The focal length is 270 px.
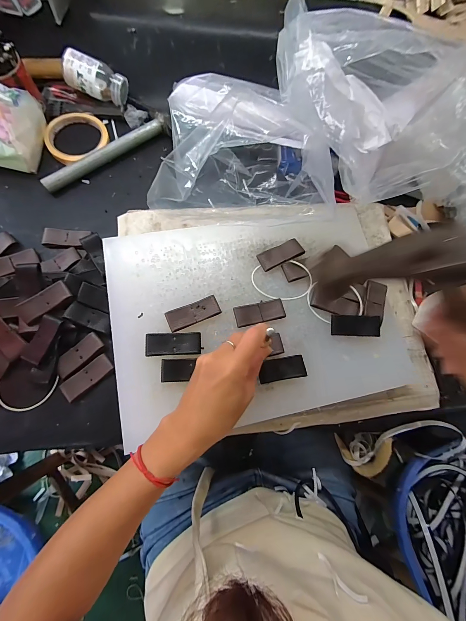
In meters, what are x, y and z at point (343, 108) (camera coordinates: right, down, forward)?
(0.114, -0.210, 0.278)

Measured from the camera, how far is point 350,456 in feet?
1.315

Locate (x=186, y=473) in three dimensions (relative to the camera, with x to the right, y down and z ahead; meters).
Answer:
(-0.070, 0.249, 0.408)

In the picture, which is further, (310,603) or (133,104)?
(133,104)

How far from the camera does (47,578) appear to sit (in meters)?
0.213

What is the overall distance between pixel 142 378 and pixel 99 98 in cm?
46.1

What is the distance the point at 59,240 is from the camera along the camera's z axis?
0.381 metres

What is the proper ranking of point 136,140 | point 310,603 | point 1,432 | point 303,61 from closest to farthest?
point 310,603
point 303,61
point 1,432
point 136,140

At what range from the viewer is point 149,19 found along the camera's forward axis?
42.5 cm

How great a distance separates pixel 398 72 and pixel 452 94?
0.090 m

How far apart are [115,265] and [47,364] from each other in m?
0.145

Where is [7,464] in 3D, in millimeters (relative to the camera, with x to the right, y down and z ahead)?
(-724, 496, 859)

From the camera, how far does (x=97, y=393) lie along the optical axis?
33.1 cm

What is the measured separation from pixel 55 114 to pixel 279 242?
0.432 metres

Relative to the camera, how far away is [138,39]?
43.2 centimetres

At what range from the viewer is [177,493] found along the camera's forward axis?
15.55 inches

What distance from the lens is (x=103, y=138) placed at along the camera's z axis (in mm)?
434

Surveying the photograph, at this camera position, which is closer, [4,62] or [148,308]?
[148,308]

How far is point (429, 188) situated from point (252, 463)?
0.539 meters

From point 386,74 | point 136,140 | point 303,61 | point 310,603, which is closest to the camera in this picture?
point 310,603

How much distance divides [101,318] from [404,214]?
476 mm

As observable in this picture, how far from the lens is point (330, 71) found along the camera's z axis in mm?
254

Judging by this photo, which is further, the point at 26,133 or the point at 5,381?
the point at 26,133
